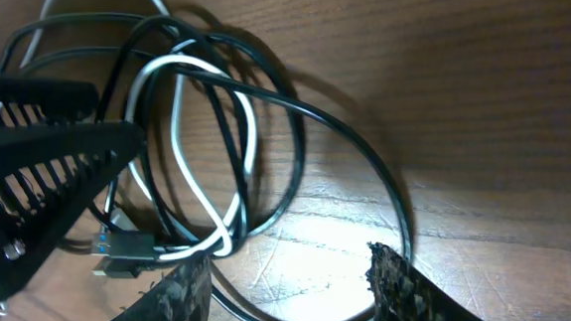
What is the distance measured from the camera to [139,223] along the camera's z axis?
0.190 metres

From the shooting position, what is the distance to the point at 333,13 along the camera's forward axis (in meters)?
0.135

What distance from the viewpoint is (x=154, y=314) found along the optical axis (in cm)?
6.1

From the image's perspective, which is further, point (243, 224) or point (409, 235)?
point (243, 224)

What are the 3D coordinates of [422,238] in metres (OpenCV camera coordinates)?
(0.057, 0.032, 0.133)

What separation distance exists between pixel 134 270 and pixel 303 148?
0.123 m

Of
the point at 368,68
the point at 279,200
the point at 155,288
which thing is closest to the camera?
the point at 155,288

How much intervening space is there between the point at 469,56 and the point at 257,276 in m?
0.136

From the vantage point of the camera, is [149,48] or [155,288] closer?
[155,288]

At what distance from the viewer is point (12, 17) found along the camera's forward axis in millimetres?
208

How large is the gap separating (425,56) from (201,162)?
115 mm

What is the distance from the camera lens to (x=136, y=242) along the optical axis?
179mm

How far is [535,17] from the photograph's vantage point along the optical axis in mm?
111

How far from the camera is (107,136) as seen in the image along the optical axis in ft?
0.448

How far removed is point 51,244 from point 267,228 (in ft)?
0.299

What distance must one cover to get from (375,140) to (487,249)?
60 millimetres

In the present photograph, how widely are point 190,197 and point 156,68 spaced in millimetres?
69

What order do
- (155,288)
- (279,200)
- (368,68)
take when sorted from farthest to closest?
1. (279,200)
2. (368,68)
3. (155,288)

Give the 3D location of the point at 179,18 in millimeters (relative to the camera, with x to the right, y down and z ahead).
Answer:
(-54, -72, 163)

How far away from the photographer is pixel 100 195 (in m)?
0.198

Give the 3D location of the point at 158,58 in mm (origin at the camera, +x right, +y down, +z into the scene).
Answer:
(-64, -51, 161)

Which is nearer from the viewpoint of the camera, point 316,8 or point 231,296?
point 316,8

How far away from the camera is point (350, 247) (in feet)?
0.474
